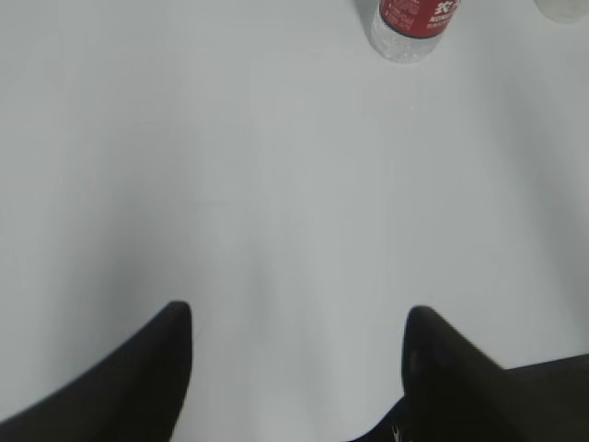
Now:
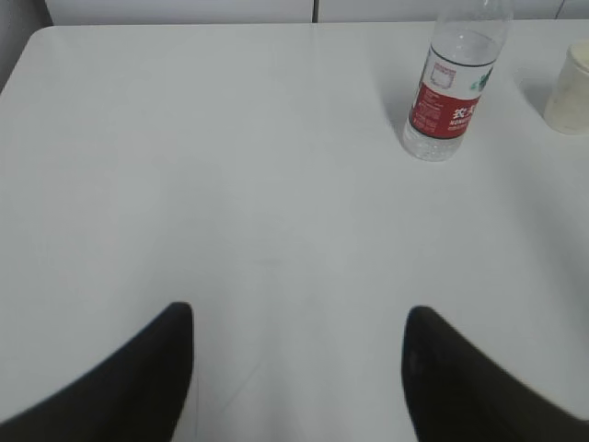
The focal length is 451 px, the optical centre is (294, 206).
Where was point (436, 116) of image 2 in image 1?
[414, 11]
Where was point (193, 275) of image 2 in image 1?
[125, 225]
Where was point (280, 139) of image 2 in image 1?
[221, 34]
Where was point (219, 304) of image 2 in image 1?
[159, 259]
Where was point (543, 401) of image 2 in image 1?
on the gripper
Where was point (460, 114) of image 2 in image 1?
[444, 9]
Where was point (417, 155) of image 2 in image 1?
[387, 55]
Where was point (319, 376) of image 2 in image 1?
[276, 335]
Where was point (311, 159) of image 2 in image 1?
[261, 63]
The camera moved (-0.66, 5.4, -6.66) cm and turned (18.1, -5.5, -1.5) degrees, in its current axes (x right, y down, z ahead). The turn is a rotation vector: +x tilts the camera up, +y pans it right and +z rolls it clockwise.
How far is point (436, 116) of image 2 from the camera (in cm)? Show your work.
Same point in image 1: (414, 11)
Lens distortion: small
Corrected for the turn = (414, 11) rotated by (-18.1, 5.5, 1.5) degrees = (453, 165)
Parallax in y = 165 - 116 = 49 px
Pixels from centre = 165 - 206 = -41 px
Depth = (focal length · move down - pixels from centre · move ahead) / parallax = (451 · 5.4 - (-41) · (-6.66)) / 49 = (2435.4 - 273.06) / 49 = 2162.34 / 49 = 44.1 cm
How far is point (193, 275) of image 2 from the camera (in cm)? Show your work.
Same point in image 1: (125, 225)
Lens distortion: small
Corrected for the turn = (125, 225) rotated by (-18.1, 5.5, 1.5) degrees = (162, 368)
Parallax in y = 368 - 275 = 93 px
Pixels from centre = 368 - 206 = 162 px
Depth = (focal length · move down - pixels from centre · move ahead) / parallax = (451 · 5.4 - 162 · (-6.66)) / 93 = (2435.4 - (-1078.92)) / 93 = 3514.32 / 93 = 37.8 cm
